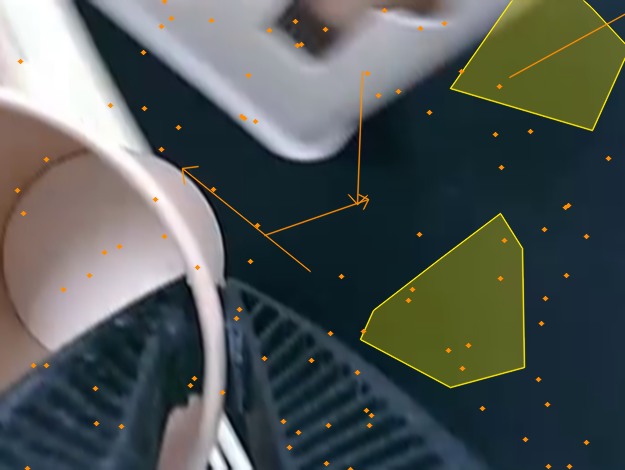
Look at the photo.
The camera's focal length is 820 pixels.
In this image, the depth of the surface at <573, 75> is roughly 14.0 inches.
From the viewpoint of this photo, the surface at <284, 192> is 11.8 inches away.
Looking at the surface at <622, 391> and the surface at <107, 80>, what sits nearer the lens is the surface at <107, 80>.
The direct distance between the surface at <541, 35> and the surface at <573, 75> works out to 0.9 inches.
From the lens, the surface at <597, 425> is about 13.0 inches away.
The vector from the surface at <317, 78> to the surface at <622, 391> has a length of 7.0 inches.
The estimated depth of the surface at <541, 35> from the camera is 13.9 inches.
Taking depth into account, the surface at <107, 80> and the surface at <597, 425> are 8.9 inches apart.
